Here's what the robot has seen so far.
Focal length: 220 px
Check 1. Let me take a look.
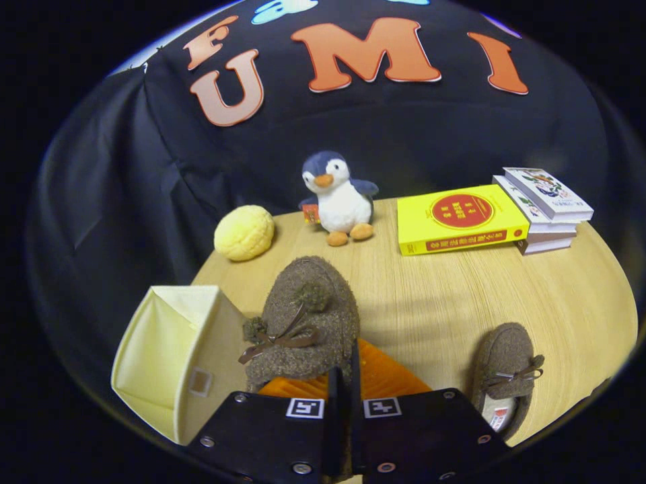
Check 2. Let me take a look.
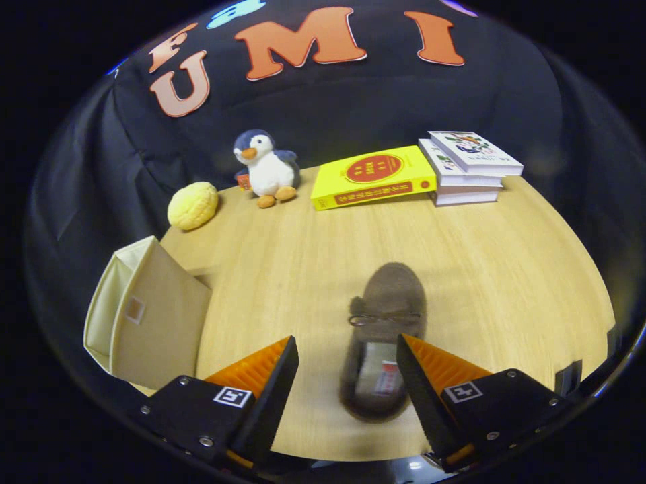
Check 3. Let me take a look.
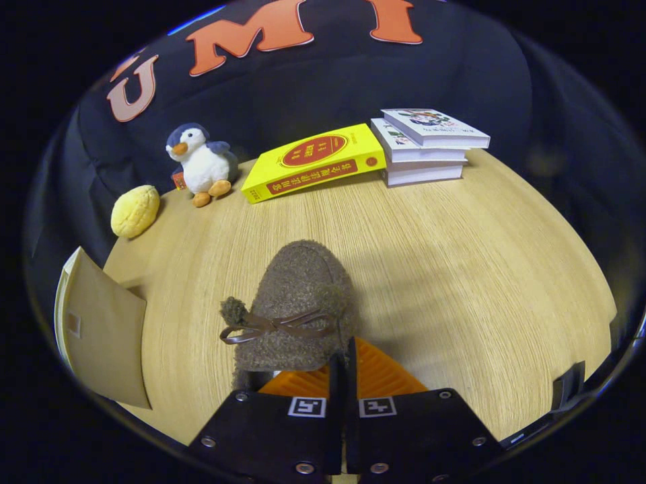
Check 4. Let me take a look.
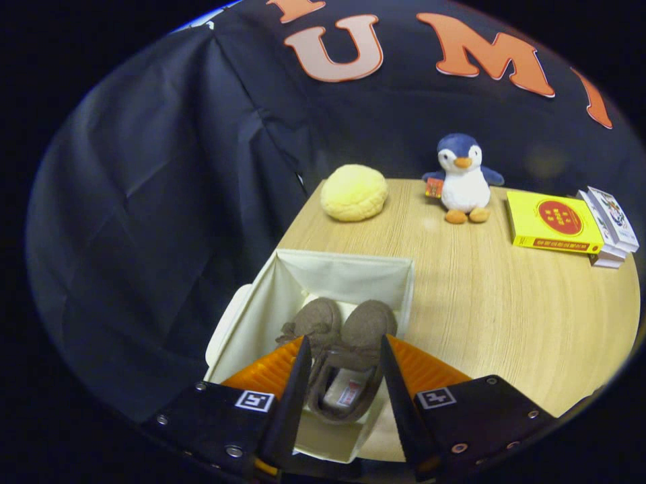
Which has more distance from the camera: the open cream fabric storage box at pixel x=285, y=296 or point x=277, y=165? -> That would be point x=277, y=165.
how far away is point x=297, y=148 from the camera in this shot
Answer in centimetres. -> Looks like 82.0 cm.
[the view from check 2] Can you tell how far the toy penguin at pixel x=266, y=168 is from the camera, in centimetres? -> Approximately 50.6 cm.
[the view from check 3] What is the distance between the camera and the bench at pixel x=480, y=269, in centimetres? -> 21.4 cm or so.
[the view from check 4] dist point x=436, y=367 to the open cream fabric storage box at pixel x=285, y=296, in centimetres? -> Around 27.0 cm.
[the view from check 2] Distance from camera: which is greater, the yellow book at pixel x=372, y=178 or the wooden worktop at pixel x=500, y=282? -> The farther one is the yellow book.
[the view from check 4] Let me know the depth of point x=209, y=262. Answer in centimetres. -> Depth: 71.5 cm.
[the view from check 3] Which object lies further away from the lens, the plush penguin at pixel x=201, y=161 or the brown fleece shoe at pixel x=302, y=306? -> The plush penguin is further.
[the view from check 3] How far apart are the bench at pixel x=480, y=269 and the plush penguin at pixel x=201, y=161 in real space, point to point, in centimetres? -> It comes to 55.7 cm.
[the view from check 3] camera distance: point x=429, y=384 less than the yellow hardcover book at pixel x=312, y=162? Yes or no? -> yes
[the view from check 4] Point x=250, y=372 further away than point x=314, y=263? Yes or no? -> no
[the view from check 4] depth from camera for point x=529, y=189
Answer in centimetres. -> Roughly 45.4 cm from the viewpoint.
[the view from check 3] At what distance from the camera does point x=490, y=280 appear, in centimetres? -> It's about 20.0 cm away.
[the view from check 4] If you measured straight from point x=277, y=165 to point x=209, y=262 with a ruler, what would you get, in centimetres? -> Around 50.3 cm.
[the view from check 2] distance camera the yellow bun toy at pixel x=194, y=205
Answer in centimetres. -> It's about 54.2 cm away.
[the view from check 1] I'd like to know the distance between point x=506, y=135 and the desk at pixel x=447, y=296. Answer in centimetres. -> About 57.5 cm.
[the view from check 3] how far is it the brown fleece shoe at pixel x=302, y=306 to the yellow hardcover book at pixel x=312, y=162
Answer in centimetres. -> It's about 29.9 cm.
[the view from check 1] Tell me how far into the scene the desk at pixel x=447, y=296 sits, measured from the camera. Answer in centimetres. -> Roughly 30.8 cm from the viewpoint.
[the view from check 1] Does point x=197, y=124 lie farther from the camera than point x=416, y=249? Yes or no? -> yes
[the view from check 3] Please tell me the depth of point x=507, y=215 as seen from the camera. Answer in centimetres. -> Roughly 25.4 cm.
